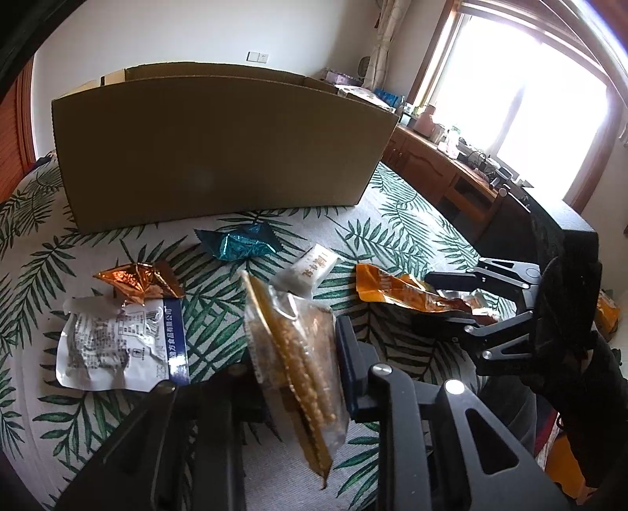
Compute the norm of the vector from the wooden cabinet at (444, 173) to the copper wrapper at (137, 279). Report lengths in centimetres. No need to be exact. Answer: approx. 136 centimetres
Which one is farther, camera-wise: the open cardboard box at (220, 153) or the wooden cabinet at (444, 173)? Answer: the wooden cabinet
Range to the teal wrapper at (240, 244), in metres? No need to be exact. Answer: approx. 0.17 metres
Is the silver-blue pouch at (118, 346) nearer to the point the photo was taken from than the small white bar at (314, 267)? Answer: yes
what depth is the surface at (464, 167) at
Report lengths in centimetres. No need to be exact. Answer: approx. 108 centimetres
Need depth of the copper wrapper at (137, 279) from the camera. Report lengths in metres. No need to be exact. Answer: approx. 0.11 metres
